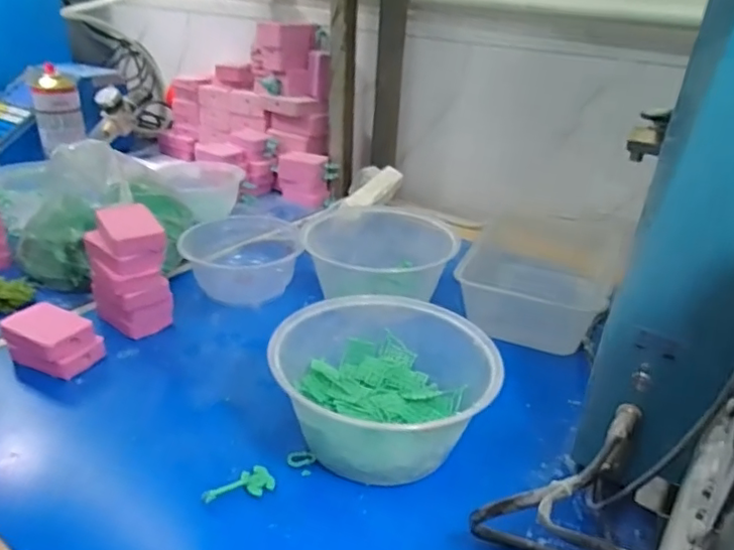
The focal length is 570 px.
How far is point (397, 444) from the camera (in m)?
0.427
